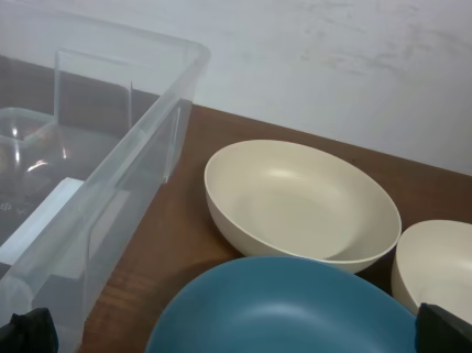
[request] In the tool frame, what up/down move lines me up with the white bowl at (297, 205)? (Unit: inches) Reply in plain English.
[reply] Move 5 inches down.
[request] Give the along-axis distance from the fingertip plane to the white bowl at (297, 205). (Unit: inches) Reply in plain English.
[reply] 12 inches more.
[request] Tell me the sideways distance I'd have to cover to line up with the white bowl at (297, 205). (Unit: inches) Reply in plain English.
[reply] Probably 3 inches to the right.
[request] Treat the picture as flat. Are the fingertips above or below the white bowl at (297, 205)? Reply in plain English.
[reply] In the picture, the fingertips are below the white bowl at (297, 205).
